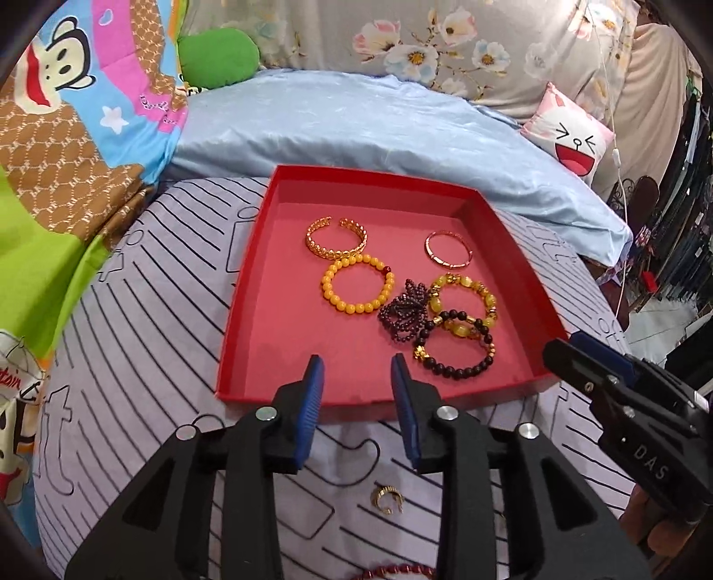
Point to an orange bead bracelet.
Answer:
(358, 286)

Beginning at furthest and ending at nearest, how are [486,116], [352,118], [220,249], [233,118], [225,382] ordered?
[486,116]
[352,118]
[233,118]
[220,249]
[225,382]

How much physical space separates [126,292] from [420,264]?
0.29 metres

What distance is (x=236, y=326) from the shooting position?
15.0 centimetres

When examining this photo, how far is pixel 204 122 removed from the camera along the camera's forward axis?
37.9 cm

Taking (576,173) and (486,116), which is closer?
(576,173)

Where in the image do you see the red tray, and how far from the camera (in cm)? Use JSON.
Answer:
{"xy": [250, 286], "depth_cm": 18.5}

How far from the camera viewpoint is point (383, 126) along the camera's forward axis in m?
0.45

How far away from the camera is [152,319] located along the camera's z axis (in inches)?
7.03

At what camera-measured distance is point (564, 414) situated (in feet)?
0.57

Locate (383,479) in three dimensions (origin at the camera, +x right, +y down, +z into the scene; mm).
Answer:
(17, 116, 138)

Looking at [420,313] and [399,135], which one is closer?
[420,313]

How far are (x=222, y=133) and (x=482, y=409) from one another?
48.5 centimetres

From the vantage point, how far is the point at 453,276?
0.821ft

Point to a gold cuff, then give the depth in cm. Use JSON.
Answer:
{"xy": [337, 238], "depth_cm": 26.9}

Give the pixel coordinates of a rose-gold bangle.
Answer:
[449,249]

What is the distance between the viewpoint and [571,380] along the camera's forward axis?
103 mm

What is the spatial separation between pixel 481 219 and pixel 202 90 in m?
0.91

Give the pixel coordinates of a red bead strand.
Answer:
(399, 572)

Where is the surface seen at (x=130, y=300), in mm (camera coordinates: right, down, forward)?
(-201, 9, 183)

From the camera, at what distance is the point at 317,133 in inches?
14.83

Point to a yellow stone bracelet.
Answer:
(464, 308)

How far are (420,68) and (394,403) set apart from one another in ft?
4.02
